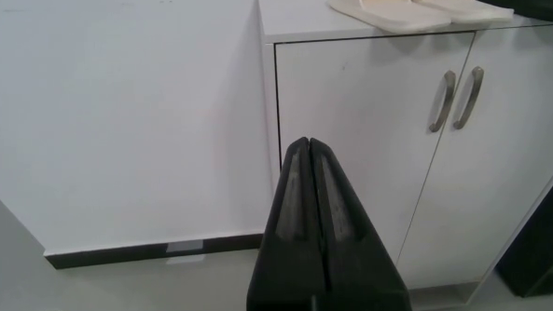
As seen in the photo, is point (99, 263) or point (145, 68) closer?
point (145, 68)

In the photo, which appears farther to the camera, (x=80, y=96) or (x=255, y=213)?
(x=255, y=213)

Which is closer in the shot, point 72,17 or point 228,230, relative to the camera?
point 72,17

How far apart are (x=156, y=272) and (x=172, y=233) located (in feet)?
0.335

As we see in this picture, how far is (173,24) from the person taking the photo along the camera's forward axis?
1.464 ft

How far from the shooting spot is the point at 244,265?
0.751 meters

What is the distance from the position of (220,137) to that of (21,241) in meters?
0.664

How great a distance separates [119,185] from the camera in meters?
0.635

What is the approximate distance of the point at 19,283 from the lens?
0.734 metres

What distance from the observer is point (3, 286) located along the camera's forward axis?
72.9 centimetres

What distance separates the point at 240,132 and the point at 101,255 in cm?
50.0

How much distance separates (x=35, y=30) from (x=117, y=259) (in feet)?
1.802

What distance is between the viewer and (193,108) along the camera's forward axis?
536 mm

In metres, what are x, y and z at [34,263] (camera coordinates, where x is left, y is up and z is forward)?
(0.604, -0.270, 0.769)

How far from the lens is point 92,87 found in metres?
0.495

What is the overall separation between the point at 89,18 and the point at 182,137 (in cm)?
22.7

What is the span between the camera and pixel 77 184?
62.3cm

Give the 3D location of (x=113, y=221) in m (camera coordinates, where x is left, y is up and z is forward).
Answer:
(0.374, -0.151, 0.704)

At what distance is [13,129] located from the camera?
1.740ft

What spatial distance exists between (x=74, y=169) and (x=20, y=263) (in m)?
0.386

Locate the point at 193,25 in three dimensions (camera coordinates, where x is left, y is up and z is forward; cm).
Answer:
(12.0, 18.9, 44.9)
